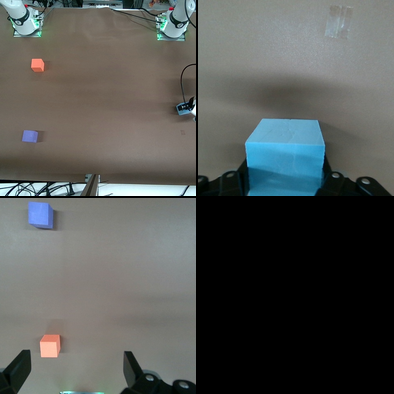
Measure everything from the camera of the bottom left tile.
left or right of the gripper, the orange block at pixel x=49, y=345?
Left for the orange block at pixel x=49, y=345.
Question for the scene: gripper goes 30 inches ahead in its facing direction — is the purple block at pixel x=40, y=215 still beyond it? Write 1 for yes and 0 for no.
0
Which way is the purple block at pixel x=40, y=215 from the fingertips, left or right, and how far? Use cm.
About 13.1 centimetres left, I think.
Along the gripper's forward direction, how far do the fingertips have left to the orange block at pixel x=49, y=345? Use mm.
389 millimetres in the pointing direction.
